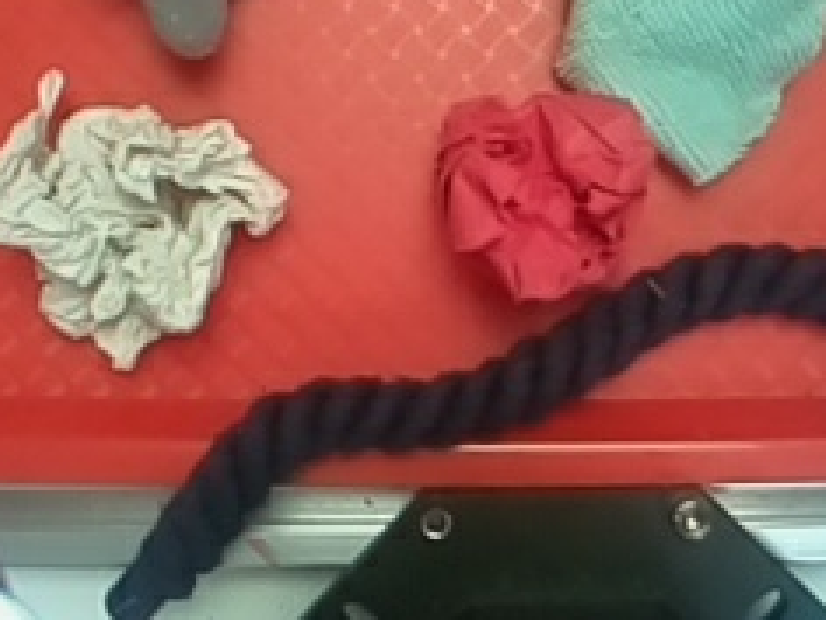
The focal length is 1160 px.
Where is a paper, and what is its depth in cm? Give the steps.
Location: (124, 201)
Edges: (14, 127), (220, 285)
Span in the image = √((220 − 14)² + (285 − 127)²) = 260 px
Real span ≈ 6.1 cm
Distance from the camera = focal length × real span / span in the image = 1160 × 6.1 / 260 = 27.2 cm
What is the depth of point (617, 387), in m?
0.270
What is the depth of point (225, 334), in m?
0.271
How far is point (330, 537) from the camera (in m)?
0.270
